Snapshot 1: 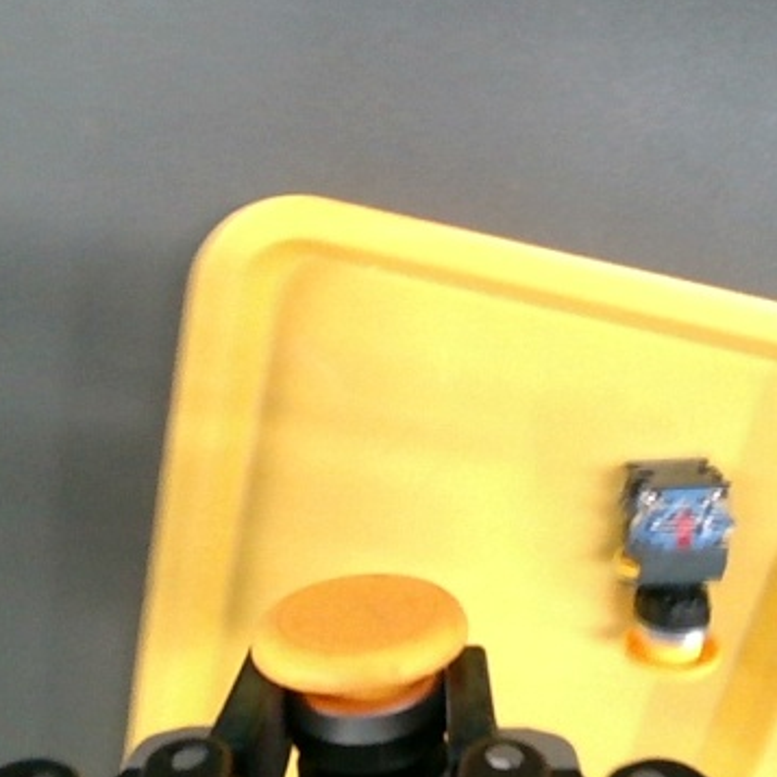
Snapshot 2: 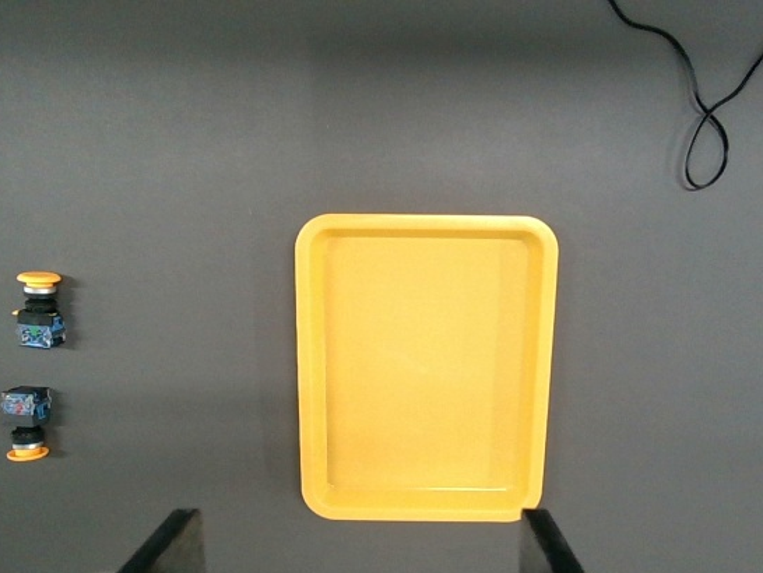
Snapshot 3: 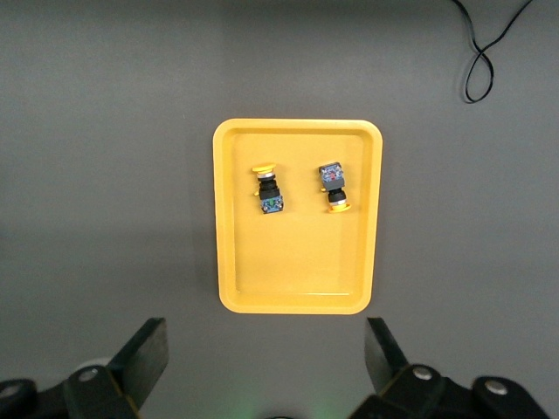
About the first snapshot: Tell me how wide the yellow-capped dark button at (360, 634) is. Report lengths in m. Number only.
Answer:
0.037
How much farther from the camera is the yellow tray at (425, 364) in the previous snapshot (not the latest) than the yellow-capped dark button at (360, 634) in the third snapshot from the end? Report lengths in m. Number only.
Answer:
0.449
